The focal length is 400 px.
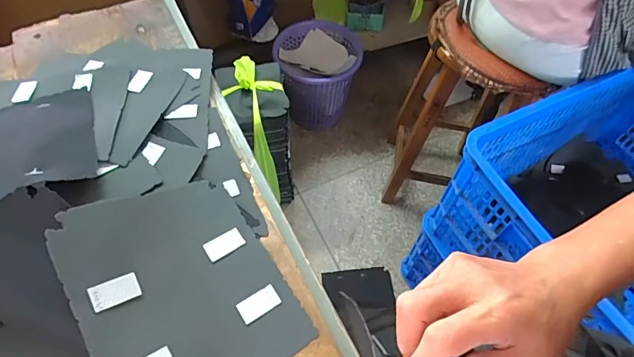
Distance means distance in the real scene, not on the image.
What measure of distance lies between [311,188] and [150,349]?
41.94 inches

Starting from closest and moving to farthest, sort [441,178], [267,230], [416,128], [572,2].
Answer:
[267,230], [572,2], [416,128], [441,178]

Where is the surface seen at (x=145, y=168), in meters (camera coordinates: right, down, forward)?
(-0.182, -0.010, 0.428)

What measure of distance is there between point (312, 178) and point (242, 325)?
105.1cm

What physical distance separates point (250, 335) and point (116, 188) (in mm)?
201

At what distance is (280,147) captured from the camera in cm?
107.8

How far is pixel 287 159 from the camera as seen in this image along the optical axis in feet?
3.843

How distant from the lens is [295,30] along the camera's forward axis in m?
1.453

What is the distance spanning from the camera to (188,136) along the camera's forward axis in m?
0.467

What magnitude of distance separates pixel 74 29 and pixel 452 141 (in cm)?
122.4

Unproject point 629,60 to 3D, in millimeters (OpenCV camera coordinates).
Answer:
(543, -205, 702)

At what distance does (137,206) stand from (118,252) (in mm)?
50

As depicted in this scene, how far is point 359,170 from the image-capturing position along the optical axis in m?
1.399

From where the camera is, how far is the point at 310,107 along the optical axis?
142.8cm

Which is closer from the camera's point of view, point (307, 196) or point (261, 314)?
point (261, 314)

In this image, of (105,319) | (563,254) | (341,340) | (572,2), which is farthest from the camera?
(572,2)

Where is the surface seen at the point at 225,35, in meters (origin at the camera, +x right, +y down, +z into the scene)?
(-0.402, -0.627, 1.770)

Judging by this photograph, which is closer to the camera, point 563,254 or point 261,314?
point 563,254

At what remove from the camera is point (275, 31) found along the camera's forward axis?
151.4cm

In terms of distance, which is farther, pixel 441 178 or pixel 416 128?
pixel 441 178

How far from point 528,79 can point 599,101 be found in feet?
0.549

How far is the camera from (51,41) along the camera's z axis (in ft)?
1.892

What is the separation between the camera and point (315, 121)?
1.495 metres
